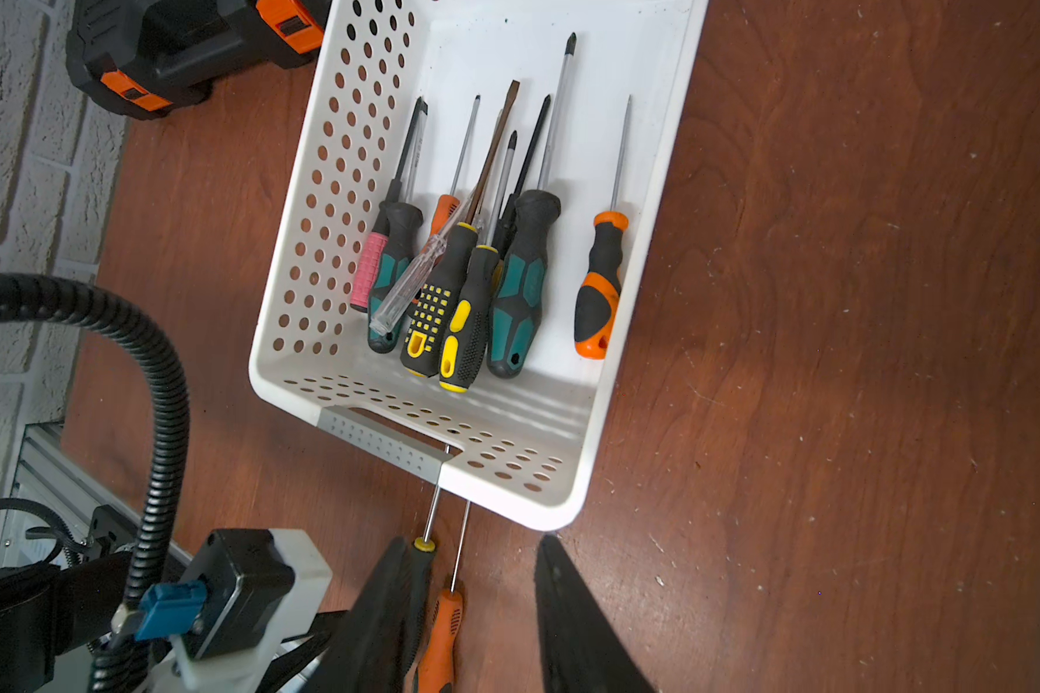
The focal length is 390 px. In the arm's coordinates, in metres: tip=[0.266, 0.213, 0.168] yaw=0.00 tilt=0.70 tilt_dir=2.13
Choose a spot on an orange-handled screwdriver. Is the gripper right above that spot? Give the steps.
Orange-handled screwdriver: at (446, 206)
Where the gripper would land: (570, 456)
Gap right in the image ≈ -0.082 m
Gap up in the image ≈ 0.153 m
Image right, in the arm's axes = (cos(yaw), sin(yaw)) = (cos(0.00), sin(0.00)) = (1.000, 0.000)
Image up, in the arm's axes = (-sin(yaw), cos(yaw)) = (0.000, 1.000)
Move = gap right × image right + gap up × image up = -0.082 × (1.000, 0.000) + 0.153 × (0.000, 1.000) = (-0.082, 0.153) m
Goal = tip + move = (0.266, 0.213) + (-0.082, 0.153) = (0.184, 0.366) m
Length of the move = √((-0.082)² + 0.153²) = 0.174 m
Lined up (within 0.02 m)? 0.174 ≥ 0.02, so no
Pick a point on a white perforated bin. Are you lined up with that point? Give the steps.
White perforated bin: at (446, 48)
Where the gripper would land: (570, 456)
Gap right in the image ≈ -0.090 m
Gap up in the image ≈ 0.279 m
Image right, in the arm's axes = (cos(yaw), sin(yaw)) = (cos(0.00), sin(0.00)) = (1.000, 0.000)
Image up, in the arm's axes = (-sin(yaw), cos(yaw)) = (0.000, 1.000)
Move = gap right × image right + gap up × image up = -0.090 × (1.000, 0.000) + 0.279 × (0.000, 1.000) = (-0.090, 0.279) m
Goal = tip + move = (0.266, 0.213) + (-0.090, 0.279) = (0.176, 0.492) m
Length of the move = √((-0.090)² + 0.279²) = 0.293 m
Lined up (within 0.02 m)? 0.293 ≥ 0.02, so no
